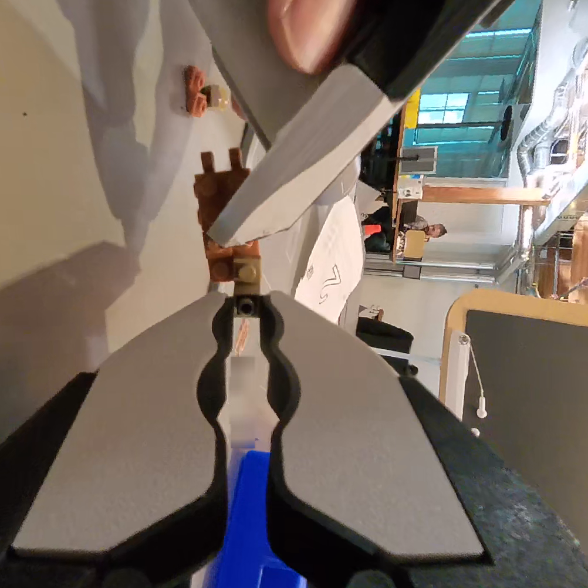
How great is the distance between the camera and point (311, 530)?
6.7 cm

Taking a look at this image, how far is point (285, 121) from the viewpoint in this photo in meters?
0.12

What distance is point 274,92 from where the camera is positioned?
11.6 cm

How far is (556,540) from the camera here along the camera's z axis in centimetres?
6.8

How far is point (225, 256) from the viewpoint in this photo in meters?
0.14

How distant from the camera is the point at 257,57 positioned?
0.12 m

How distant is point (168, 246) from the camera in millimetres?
169

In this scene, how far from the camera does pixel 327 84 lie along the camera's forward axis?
10.8cm
